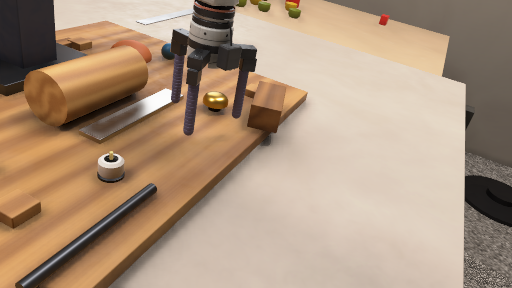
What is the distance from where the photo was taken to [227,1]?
601mm

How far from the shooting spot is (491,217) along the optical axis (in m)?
2.09

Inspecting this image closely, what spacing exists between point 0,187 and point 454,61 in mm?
2612

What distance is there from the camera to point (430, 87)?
52.23 inches

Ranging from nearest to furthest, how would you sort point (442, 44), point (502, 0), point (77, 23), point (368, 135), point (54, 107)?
point (54, 107) < point (368, 135) < point (77, 23) < point (442, 44) < point (502, 0)

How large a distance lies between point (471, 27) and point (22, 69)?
2.45 m

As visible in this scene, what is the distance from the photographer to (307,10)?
6.711ft

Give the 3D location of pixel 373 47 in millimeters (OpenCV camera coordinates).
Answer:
(475, -391, 1667)

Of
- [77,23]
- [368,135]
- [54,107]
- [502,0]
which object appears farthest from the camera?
[502,0]

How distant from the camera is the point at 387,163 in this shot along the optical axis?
33.12 inches

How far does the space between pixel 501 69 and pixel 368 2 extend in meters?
0.89

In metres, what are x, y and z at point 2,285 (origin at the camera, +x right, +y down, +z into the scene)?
(-0.257, 0.144, 0.418)

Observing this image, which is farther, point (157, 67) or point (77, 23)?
point (77, 23)

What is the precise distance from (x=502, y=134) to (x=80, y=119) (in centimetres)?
264.8

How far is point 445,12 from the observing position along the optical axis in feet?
8.10

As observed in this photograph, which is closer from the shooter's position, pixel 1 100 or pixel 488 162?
pixel 1 100

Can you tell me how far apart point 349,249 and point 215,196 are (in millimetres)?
217

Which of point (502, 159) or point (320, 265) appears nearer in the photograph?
point (320, 265)

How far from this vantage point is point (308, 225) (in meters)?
0.63

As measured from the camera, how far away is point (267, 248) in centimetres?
56.9

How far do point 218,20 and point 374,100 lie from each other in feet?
2.13

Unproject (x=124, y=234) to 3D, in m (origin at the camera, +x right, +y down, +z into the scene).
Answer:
(-0.162, 0.112, 0.508)

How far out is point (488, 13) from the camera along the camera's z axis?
237.8cm
